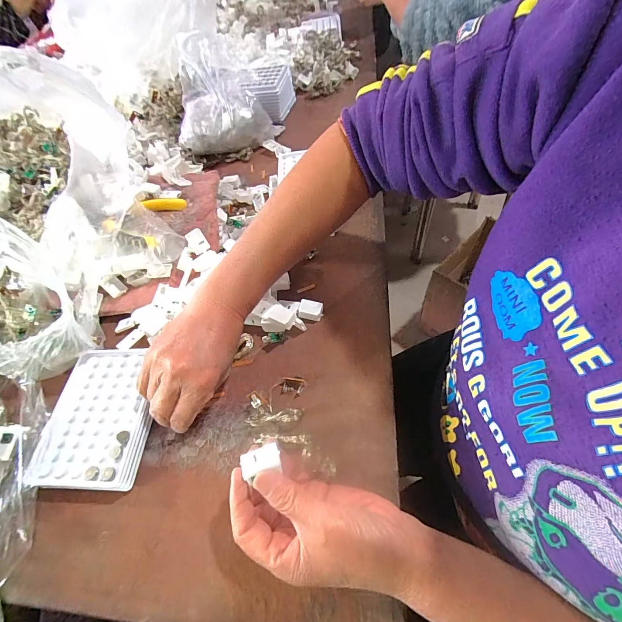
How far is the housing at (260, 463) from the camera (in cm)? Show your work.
Endpoints: (241, 472), (280, 451)
True size ≈ 3.1 cm
Apparent size = √((280 - 241)² + (472 - 451)²) = 44 px
Focal length ≈ 340 px
Depth = focal length · true size / apparent size = 340 · 3.1 / 44 = 24.0 cm
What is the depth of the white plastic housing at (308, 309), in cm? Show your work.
Endpoints: (297, 310), (323, 310)
True size ≈ 2.9 cm
Apparent size = 323 - 297 = 26 px
Depth = focal length · true size / apparent size = 340 · 2.9 / 26 = 37.9 cm
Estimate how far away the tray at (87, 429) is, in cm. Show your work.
Endpoints: (117, 350), (76, 490)
True size ≈ 14.1 cm
Apparent size = √((117 - 76)² + (490 - 350)²) = 146 px
Depth = focal length · true size / apparent size = 340 · 14.1 / 146 = 32.8 cm
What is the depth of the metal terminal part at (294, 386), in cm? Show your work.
Endpoints: (280, 385), (305, 385)
True size ≈ 2.5 cm
Apparent size = 305 - 280 = 25 px
Depth = focal length · true size / apparent size = 340 · 2.5 / 25 = 34.0 cm
